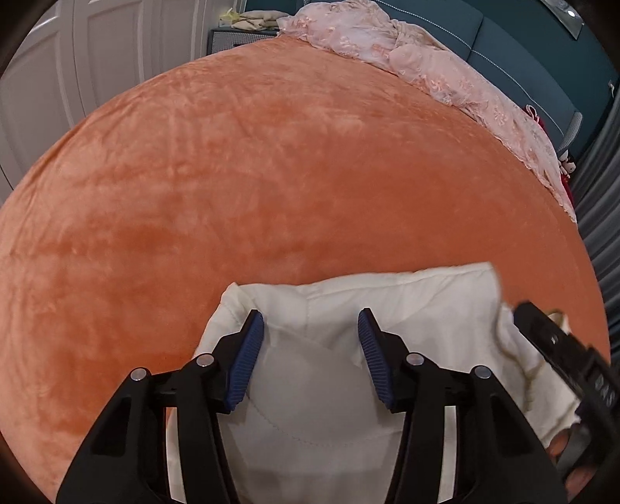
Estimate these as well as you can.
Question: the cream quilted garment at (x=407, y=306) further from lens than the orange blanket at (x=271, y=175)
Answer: no

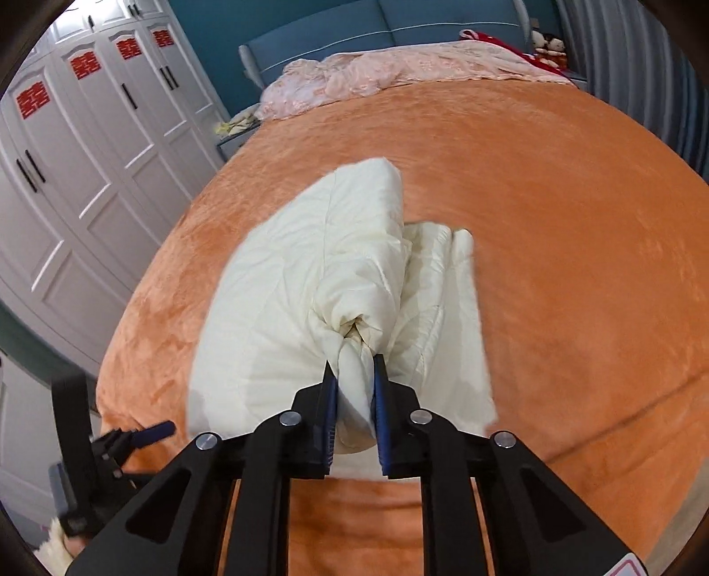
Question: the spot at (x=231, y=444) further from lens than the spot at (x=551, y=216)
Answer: no

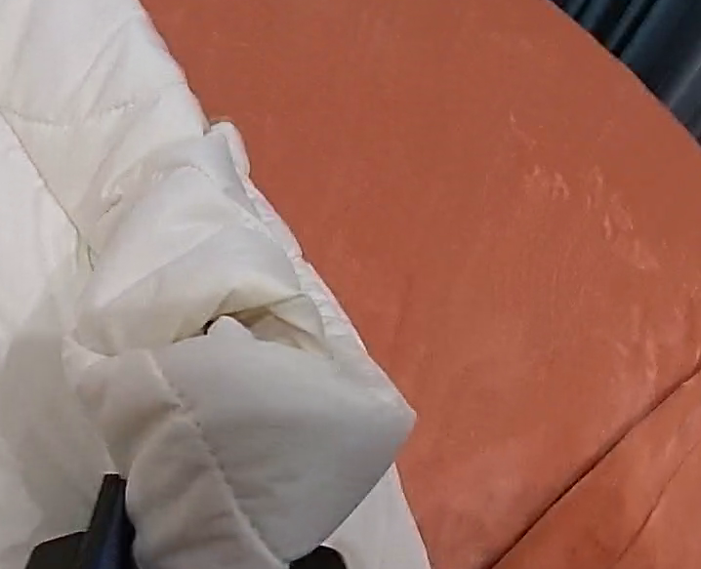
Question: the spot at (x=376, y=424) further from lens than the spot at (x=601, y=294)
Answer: no

